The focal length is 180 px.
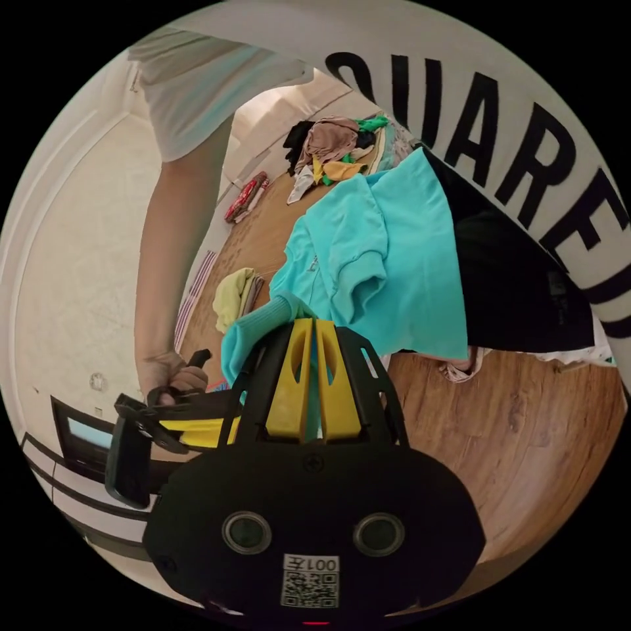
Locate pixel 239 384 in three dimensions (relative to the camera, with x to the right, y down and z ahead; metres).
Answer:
(-0.037, 0.029, 0.077)

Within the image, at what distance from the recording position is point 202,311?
145.0cm

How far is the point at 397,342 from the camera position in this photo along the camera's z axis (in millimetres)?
262

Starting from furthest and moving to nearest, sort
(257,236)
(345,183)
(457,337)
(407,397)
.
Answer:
(257,236)
(407,397)
(345,183)
(457,337)

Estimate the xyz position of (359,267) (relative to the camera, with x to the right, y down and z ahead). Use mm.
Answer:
(57, -75, 257)

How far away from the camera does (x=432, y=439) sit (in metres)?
0.600

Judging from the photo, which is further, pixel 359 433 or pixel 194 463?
pixel 359 433

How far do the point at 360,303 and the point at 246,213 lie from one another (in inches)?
79.20

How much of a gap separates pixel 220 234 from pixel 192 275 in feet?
1.914

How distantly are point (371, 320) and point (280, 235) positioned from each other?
2.333ft

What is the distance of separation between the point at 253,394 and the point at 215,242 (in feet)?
7.845

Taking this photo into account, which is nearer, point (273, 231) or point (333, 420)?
point (333, 420)

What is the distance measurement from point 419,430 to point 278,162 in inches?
96.18

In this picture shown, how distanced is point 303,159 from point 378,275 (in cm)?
95.8

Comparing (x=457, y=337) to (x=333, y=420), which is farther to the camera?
(x=457, y=337)

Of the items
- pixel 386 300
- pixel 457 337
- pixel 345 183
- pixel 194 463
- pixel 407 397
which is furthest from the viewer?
pixel 407 397

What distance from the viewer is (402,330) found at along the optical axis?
248 mm

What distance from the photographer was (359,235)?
403 mm

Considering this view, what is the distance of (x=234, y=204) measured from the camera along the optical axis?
5.677ft

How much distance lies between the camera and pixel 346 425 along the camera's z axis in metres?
0.063

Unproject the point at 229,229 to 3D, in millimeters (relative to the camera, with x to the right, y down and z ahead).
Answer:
(-1116, -1113, 1963)

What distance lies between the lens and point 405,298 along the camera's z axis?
236mm

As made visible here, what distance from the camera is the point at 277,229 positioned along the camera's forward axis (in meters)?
0.886
